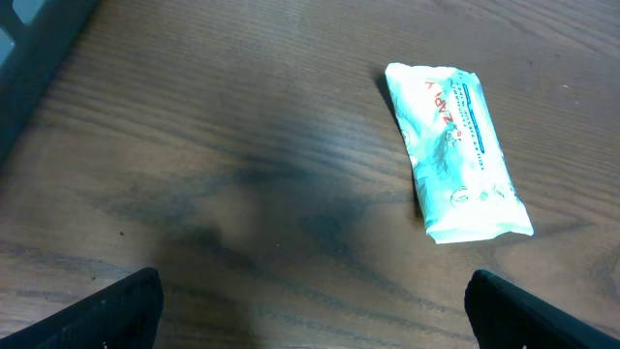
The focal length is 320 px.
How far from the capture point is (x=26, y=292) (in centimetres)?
14.6

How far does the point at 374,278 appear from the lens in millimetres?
187

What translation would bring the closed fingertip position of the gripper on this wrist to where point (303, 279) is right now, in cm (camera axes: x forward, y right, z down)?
(8.2, -0.4, 2.5)

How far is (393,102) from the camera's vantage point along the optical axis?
21.2cm

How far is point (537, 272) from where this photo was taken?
0.707ft

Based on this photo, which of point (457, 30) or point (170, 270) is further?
point (457, 30)

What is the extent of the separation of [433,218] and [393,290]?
0.049 meters

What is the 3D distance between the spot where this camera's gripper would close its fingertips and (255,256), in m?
0.086

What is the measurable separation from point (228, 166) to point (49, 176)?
9.1 cm

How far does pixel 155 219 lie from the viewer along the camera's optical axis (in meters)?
0.169

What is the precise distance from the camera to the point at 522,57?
282 mm

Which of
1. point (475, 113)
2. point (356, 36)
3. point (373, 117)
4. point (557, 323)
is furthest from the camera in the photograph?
point (356, 36)

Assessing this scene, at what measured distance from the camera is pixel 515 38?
289 millimetres

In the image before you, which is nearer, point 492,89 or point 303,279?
point 303,279

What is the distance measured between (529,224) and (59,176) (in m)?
0.277

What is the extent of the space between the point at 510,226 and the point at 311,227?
12.4cm

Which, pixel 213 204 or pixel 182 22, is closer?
pixel 213 204

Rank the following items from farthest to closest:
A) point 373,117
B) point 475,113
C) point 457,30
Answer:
point 457,30, point 373,117, point 475,113

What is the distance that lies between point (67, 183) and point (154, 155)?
45 mm

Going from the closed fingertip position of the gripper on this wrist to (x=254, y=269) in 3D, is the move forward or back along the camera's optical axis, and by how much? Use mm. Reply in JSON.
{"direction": "forward", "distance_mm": 78}

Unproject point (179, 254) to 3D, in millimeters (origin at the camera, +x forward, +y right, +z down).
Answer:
(167, -70, 42)

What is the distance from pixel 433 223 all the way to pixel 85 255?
18.4cm

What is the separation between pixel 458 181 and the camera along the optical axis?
0.183 m

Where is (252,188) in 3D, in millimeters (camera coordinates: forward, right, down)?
(187, -35, 8)

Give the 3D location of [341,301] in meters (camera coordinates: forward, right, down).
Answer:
(0.179, 0.017, 0.072)

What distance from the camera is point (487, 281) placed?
0.277 feet

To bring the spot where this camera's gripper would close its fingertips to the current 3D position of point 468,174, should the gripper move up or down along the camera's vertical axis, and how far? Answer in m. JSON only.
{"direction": "up", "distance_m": 0.034}
